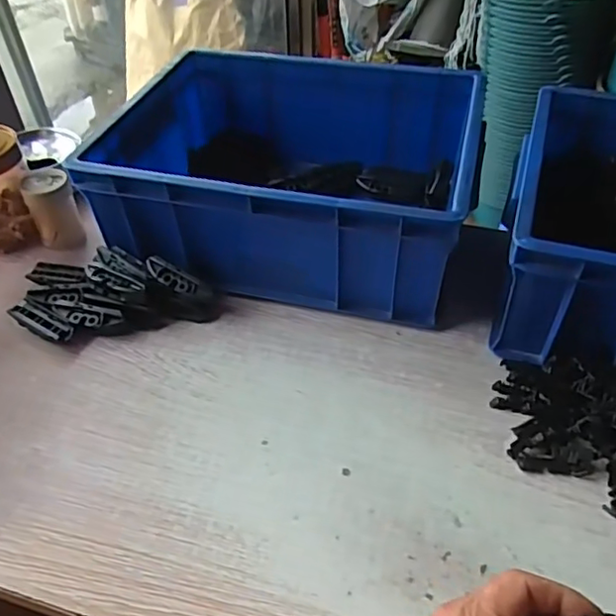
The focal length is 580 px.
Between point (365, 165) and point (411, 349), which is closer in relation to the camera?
point (411, 349)

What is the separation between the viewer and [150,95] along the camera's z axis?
58.7 centimetres

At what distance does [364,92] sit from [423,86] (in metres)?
0.06

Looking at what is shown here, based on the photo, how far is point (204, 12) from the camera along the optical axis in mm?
1829

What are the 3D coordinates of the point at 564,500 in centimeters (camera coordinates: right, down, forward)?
(17.7, 13.3, 39.6)

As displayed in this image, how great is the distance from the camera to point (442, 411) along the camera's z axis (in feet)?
1.48

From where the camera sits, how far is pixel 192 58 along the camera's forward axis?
2.131ft

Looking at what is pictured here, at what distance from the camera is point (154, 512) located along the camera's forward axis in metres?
0.40

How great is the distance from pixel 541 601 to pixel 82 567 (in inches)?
10.90

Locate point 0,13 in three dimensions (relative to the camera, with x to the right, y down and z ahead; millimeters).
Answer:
(-432, -414, 808)

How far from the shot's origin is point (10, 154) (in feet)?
1.87

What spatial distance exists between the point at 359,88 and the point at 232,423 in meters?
0.40

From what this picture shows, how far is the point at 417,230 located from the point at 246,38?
162.8 cm

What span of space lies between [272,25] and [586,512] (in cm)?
173.9

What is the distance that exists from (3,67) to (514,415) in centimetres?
81.3

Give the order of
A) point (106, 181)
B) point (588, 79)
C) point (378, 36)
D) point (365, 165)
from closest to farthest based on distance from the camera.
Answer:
1. point (106, 181)
2. point (365, 165)
3. point (588, 79)
4. point (378, 36)

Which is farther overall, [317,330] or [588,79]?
[588,79]

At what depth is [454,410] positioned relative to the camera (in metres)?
0.45

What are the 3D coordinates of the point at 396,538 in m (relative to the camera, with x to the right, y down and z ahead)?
(0.059, 0.154, 0.383)

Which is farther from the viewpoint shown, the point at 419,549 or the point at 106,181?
the point at 106,181

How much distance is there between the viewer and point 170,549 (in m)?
0.38

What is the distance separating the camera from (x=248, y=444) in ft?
1.43

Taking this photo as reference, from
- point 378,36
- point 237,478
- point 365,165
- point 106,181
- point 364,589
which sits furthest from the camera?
point 378,36
